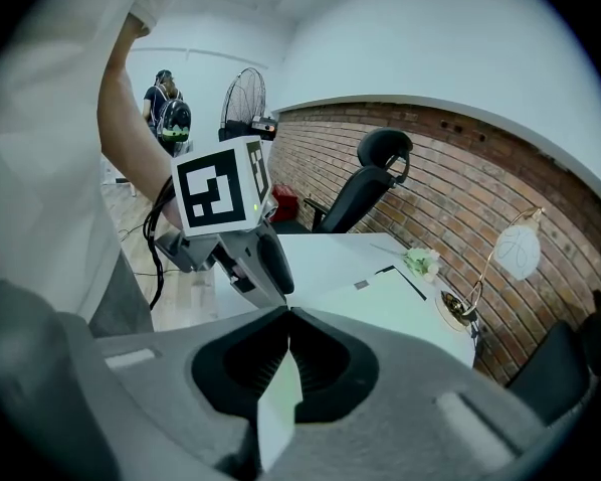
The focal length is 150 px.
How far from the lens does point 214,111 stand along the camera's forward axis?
5.285 ft

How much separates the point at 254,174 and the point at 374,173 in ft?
1.320

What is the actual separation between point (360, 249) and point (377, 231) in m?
0.408

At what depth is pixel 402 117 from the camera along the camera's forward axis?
0.614m

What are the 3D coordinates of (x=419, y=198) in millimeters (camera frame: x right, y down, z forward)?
(584, -196, 628)

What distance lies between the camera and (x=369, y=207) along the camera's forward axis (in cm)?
71.7

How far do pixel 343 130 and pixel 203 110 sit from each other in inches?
82.79

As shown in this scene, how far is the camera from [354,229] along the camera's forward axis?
97.8cm

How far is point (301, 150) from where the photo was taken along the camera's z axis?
1.490 metres

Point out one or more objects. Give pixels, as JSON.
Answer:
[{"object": "thin sheet", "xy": [280, 402]}]

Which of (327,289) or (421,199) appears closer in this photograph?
(327,289)

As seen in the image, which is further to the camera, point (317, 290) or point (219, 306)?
point (317, 290)

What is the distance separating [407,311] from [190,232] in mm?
451

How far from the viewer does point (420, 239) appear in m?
0.637

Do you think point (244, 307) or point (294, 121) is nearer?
point (244, 307)

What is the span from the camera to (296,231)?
42.90 inches

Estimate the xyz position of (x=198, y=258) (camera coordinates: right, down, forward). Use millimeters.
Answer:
(-92, 17, 120)

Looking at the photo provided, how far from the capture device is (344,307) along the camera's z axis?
288 millimetres
